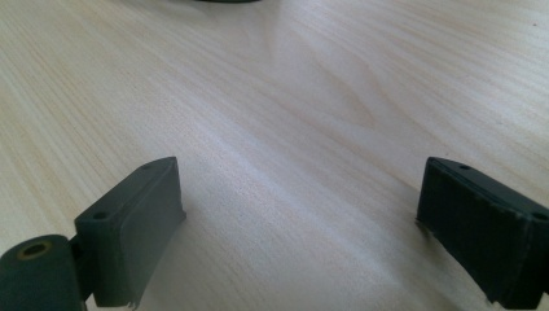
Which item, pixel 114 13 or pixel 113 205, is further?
pixel 114 13

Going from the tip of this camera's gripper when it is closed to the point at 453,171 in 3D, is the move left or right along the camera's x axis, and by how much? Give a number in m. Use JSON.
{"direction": "right", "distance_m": 0.043}

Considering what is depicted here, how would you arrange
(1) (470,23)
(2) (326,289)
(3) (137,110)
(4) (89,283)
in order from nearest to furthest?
(4) (89,283)
(2) (326,289)
(3) (137,110)
(1) (470,23)

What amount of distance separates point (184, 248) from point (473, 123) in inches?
5.95

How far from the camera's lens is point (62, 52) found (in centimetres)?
18.1

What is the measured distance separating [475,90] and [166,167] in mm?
164

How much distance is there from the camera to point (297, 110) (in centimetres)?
15.0

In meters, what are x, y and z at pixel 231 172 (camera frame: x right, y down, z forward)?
(-0.020, 0.008, 0.132)

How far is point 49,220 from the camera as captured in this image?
12.4cm

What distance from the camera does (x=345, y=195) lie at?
12.5cm

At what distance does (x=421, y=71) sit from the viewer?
0.530 feet

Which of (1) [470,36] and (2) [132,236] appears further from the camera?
(1) [470,36]

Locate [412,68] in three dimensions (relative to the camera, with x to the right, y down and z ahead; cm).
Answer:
(8.1, -5.1, 16.3)

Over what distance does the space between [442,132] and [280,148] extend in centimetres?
8.1

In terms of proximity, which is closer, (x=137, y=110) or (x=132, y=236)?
(x=132, y=236)

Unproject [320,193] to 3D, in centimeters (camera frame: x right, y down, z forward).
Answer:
(2.1, 1.7, 12.6)

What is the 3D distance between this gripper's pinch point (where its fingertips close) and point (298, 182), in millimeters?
18

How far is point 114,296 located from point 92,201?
0.261 feet

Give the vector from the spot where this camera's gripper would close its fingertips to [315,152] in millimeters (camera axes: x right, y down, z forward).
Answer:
(11, -8, 24)

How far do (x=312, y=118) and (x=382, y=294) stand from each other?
0.085 metres

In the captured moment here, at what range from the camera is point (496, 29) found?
0.178 meters

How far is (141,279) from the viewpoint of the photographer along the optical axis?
2.78 inches

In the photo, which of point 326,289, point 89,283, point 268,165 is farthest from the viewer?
point 268,165

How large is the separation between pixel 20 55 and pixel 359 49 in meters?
0.218

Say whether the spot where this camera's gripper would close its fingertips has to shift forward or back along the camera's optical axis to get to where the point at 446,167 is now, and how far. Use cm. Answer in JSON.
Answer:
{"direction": "back", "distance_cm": 2.8}

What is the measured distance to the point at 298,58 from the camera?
0.558ft

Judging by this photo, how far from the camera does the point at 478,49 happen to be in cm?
16.9
